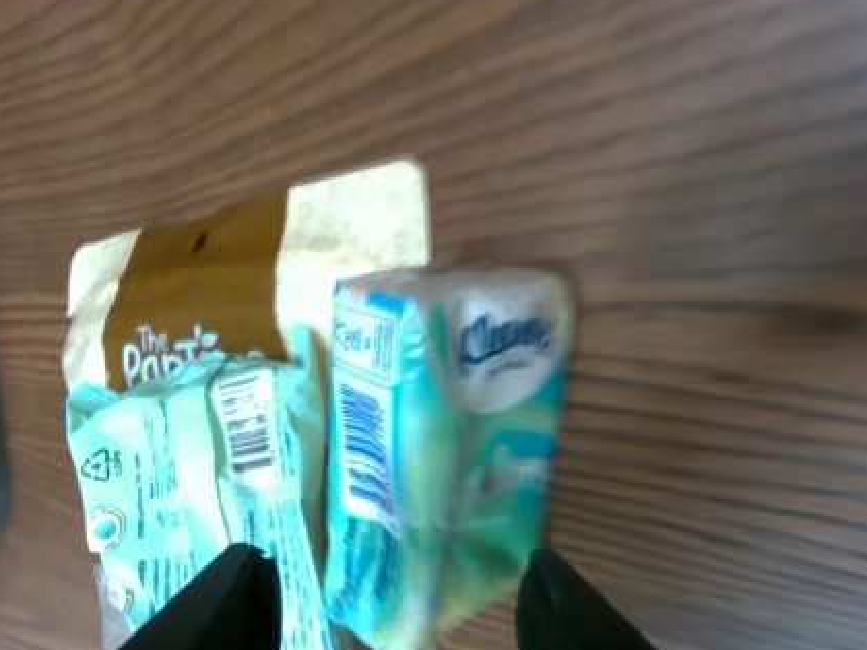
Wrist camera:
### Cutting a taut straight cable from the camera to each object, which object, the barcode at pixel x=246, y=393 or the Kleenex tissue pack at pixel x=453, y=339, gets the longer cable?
The barcode.

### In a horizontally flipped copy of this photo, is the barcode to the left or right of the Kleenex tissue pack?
Right.

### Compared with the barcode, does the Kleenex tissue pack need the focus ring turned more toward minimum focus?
Yes.

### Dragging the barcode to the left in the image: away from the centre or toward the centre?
Away from the centre.

